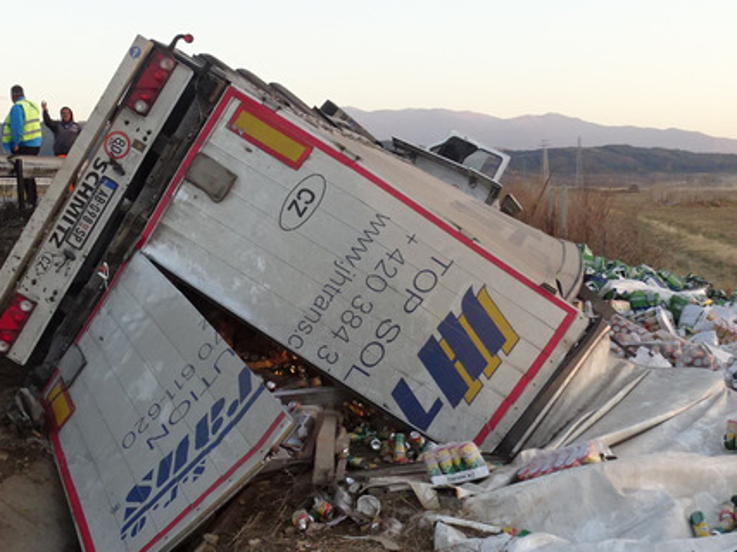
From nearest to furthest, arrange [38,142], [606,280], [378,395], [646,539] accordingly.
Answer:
[646,539] → [378,395] → [606,280] → [38,142]

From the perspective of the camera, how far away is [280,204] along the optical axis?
5736mm

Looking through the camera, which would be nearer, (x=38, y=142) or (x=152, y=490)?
(x=152, y=490)

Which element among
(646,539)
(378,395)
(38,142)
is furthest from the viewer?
(38,142)

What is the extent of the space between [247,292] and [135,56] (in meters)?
1.61

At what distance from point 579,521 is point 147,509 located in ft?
6.82

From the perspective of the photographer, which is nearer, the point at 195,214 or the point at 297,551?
the point at 297,551

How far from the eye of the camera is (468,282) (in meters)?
5.62

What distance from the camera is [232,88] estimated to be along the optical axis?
5815mm

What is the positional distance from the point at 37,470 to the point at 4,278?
1210 millimetres

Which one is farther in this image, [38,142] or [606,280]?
[38,142]

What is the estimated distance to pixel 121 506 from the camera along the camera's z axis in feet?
17.1

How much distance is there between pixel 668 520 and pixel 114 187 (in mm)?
3615

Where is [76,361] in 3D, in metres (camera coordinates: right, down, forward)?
(-1.81, 0.53, 6.22)

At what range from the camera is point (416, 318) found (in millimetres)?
5557

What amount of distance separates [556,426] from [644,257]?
36.2 feet

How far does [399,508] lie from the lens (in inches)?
197

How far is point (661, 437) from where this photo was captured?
5529 millimetres

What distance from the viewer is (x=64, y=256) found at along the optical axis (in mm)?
6186

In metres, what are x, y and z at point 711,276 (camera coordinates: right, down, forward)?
(5.31, 0.02, 16.18)

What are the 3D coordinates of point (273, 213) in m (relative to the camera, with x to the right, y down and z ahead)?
(-0.54, -0.35, 5.75)

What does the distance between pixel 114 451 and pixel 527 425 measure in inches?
89.2

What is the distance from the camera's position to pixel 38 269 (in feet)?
20.4
